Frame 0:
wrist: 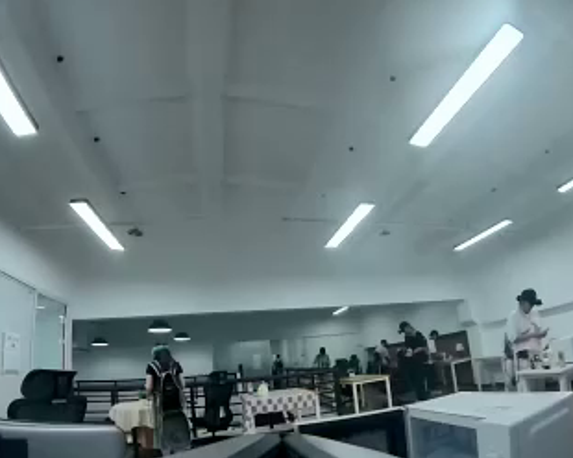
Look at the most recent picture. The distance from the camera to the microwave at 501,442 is 0.36 m.
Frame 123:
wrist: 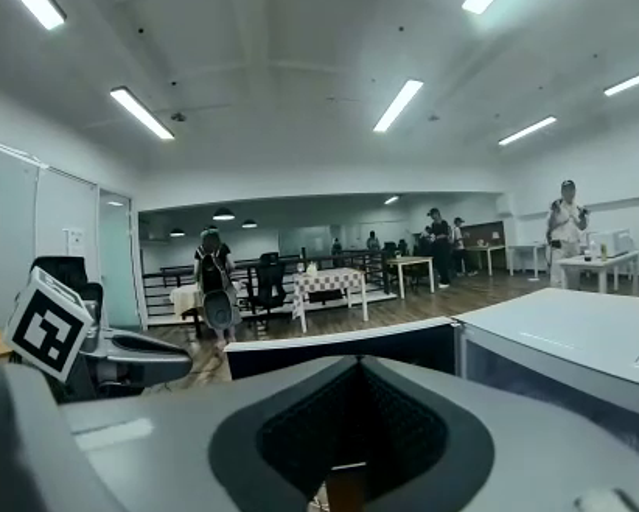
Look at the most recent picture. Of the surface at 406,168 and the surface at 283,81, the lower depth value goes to the surface at 283,81.
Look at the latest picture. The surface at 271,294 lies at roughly 3.60 m from the camera.
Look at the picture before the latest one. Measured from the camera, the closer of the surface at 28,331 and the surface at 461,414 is the surface at 461,414.
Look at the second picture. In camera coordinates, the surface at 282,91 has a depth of 3.31 m.
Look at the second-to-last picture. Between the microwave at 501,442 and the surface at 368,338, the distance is 6.04 m.
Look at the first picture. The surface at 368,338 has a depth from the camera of 5.85 m.
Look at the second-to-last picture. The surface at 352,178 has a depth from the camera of 4.09 m.
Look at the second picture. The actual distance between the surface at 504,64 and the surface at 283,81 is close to 3.27 m.
